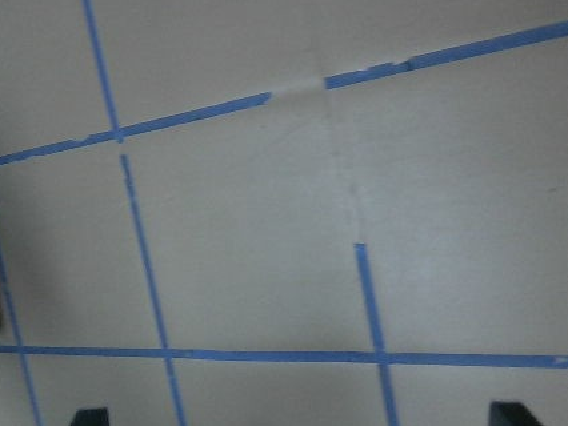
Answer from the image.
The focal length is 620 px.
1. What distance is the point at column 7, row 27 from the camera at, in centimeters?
~66.6 centimeters
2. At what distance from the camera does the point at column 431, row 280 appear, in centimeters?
~50.5 centimeters
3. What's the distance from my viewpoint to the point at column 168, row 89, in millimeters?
~584 millimeters
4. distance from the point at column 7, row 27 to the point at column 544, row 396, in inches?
~25.2 inches
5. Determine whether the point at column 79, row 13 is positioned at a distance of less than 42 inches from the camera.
yes
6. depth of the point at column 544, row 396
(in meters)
~0.484 meters
